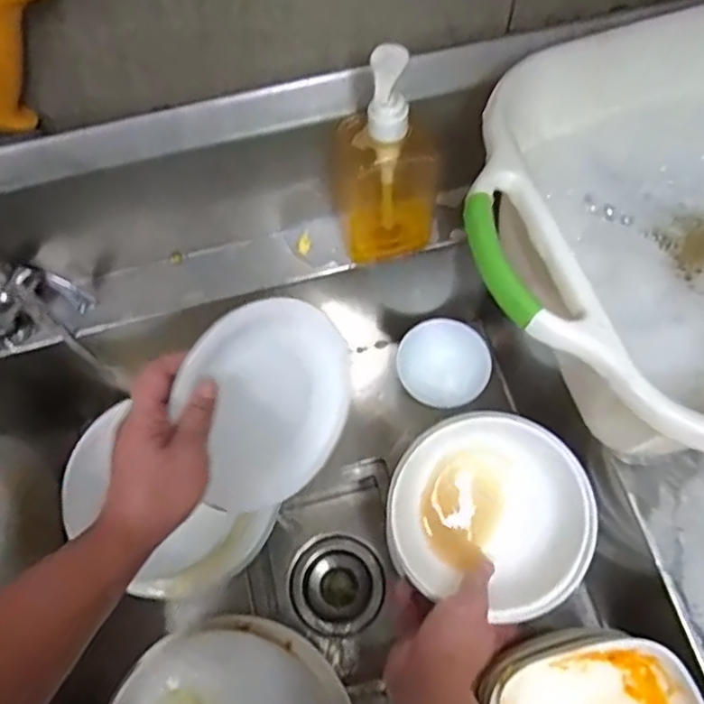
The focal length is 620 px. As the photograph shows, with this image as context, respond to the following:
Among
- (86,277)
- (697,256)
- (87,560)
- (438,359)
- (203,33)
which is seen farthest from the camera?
(438,359)

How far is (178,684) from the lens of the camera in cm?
61.5

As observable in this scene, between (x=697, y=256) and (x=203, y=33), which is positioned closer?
(x=203, y=33)

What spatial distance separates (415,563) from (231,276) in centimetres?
33.5

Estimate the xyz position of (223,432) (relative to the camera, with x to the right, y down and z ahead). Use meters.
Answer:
(-0.115, 0.072, 0.556)

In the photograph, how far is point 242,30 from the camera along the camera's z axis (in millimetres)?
472

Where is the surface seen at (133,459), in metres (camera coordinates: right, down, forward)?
(-0.158, 0.078, 0.450)

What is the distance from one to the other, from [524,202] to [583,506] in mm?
284

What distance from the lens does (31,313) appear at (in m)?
0.601

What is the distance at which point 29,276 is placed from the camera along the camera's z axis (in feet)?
1.882

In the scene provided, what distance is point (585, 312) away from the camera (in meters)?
0.398

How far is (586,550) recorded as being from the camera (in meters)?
0.553

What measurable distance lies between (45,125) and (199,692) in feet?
1.769

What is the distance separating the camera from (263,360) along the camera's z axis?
21.86 inches

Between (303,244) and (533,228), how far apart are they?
26.7 centimetres

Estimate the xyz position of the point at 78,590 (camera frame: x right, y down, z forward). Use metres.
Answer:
(-0.175, 0.152, 0.398)

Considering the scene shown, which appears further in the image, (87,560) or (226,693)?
(226,693)

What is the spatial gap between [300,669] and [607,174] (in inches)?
22.11

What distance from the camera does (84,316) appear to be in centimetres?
61.3

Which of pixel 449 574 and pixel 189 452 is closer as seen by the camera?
pixel 189 452

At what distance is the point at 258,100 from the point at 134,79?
9.7cm

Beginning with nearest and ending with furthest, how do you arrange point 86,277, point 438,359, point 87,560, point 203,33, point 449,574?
point 87,560 < point 203,33 < point 449,574 < point 86,277 < point 438,359

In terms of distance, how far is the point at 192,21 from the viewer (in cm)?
44.9
